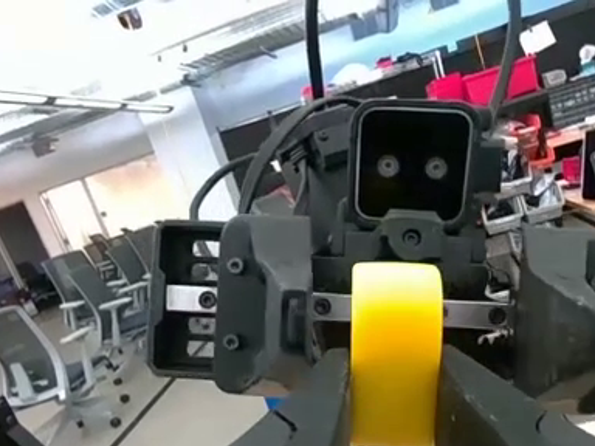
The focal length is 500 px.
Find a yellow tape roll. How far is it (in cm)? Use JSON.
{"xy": [397, 307], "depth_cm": 9.4}
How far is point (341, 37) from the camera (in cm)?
451.6
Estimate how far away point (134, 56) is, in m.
4.397
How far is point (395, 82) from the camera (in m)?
3.740
